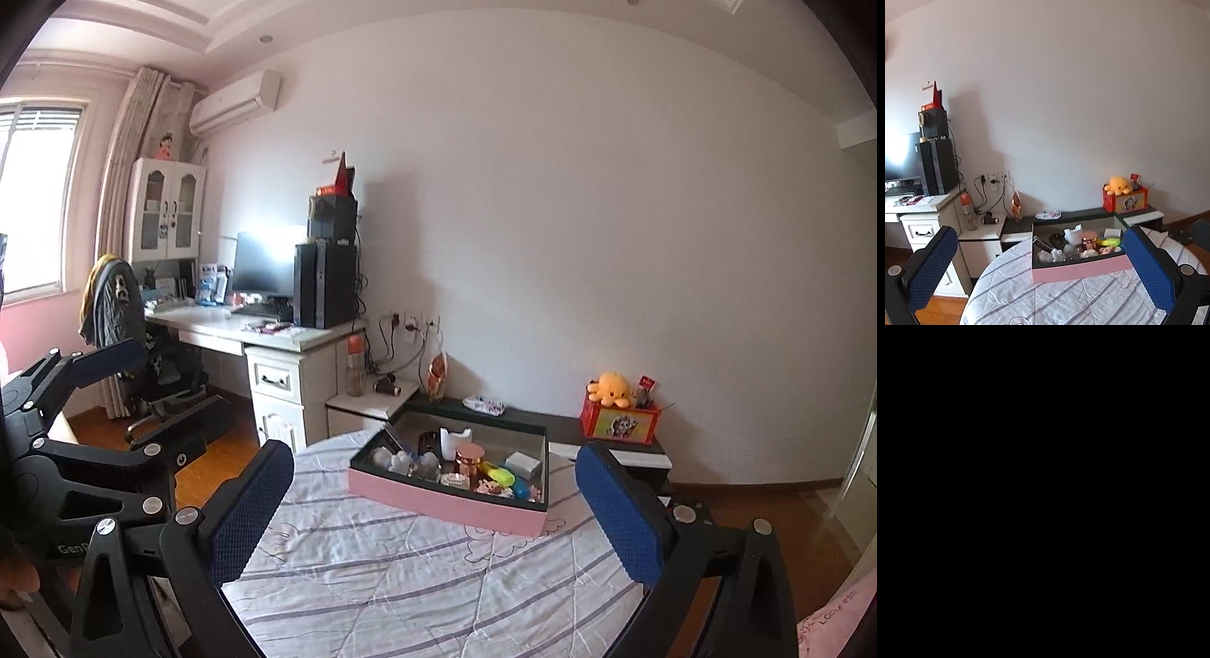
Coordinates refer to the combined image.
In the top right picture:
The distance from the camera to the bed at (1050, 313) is 0.3 m.
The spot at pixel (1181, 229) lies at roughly 1.6 m from the camera.
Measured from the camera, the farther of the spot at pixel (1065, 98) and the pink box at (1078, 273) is the spot at pixel (1065, 98).
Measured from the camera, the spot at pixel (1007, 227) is 1.4 m away.
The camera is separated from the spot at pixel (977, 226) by 1.3 m.
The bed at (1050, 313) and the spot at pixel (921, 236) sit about 1.0 m from each other.
